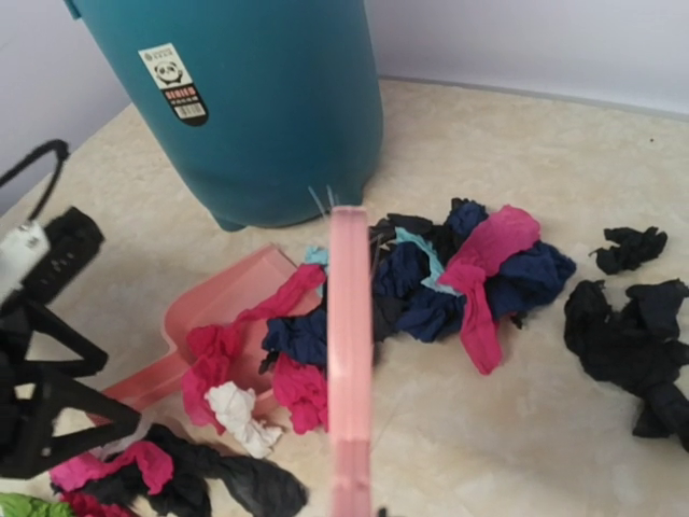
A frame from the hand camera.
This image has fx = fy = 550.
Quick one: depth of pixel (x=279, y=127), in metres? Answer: 0.409
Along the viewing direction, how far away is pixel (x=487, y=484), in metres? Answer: 0.309
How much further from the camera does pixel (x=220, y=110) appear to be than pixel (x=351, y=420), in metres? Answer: 0.268
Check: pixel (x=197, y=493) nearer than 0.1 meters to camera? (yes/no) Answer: no
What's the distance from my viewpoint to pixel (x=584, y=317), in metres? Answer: 0.349
